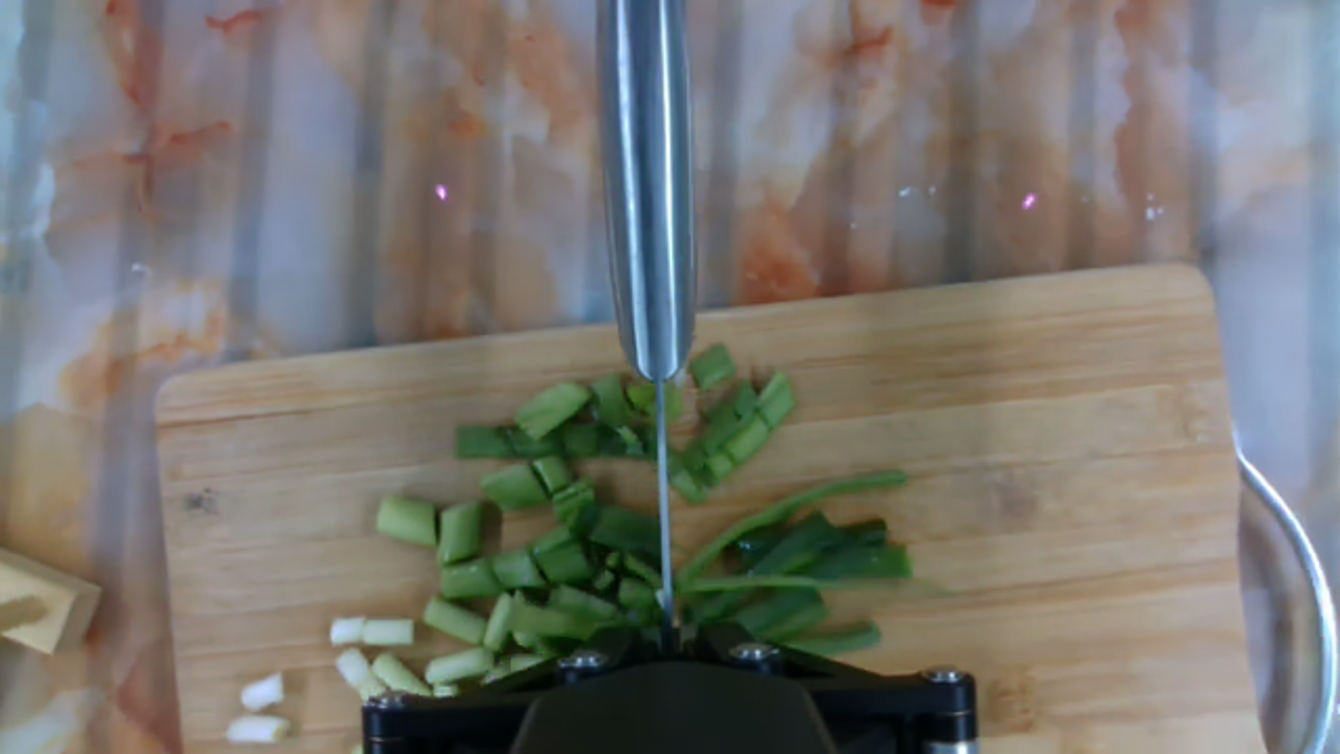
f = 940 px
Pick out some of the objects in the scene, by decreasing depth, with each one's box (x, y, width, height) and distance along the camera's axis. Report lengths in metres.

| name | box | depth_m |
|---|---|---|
| light wooden block | [0, 549, 100, 104] | 0.306 |
| chopped green onion piece | [689, 343, 48, 47] | 0.300 |
| chopped green onion piece | [456, 425, 61, 34] | 0.300 |
| chopped green onion piece | [590, 373, 42, 54] | 0.298 |
| chopped green onion piece | [375, 496, 63, 51] | 0.297 |
| chopped green onion piece | [678, 471, 229, 111] | 0.297 |
| chopped green onion piece | [724, 417, 46, 50] | 0.297 |
| chopped green onion piece | [482, 465, 67, 48] | 0.296 |
| wooden cutting board | [157, 266, 1106, 488] | 0.295 |
| chopped green onion piece | [515, 383, 75, 57] | 0.295 |
| chopped green onion piece | [438, 503, 46, 60] | 0.295 |
| chopped green onion piece | [440, 559, 65, 40] | 0.294 |
| chopped green onion piece | [423, 597, 63, 48] | 0.294 |
| chopped green onion piece | [785, 620, 96, 38] | 0.294 |
| chopped green onion piece | [588, 505, 72, 52] | 0.294 |
| chopped green onion piece | [373, 653, 58, 42] | 0.293 |
| chopped green onion piece | [490, 549, 54, 40] | 0.293 |
| chopped green onion piece | [425, 647, 69, 38] | 0.292 |
| chopped green onion piece | [534, 540, 61, 44] | 0.292 |
| chopped green onion piece | [482, 593, 37, 60] | 0.291 |

